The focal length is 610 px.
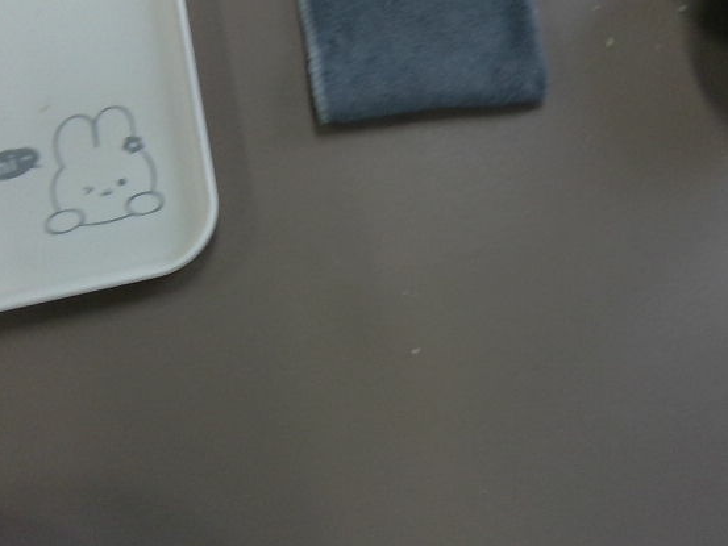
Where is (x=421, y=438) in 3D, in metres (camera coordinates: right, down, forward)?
(0.027, 0.078, 0.287)

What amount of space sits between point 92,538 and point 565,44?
1.115 ft

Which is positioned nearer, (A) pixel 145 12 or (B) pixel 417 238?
(B) pixel 417 238

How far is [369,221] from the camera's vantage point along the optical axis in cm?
30.8

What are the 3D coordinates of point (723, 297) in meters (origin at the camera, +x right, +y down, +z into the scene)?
(0.176, 0.012, 0.294)

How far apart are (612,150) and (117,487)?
11.55 inches

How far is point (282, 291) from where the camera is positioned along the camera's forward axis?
11.91 inches

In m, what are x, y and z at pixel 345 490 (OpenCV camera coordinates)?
(-0.008, 0.101, 0.284)

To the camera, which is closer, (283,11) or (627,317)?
(627,317)

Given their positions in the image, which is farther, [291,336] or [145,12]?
[145,12]

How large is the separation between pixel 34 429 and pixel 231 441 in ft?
0.309

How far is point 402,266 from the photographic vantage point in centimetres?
30.3

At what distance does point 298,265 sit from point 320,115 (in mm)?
80

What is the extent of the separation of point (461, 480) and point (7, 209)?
0.857 ft

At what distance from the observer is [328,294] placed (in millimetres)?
302

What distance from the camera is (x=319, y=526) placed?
0.924 feet

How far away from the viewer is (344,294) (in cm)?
30.1

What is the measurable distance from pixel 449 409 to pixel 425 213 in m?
0.097

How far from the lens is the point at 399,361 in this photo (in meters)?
0.294

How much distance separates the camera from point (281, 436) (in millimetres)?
290

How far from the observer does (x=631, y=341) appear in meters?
0.292
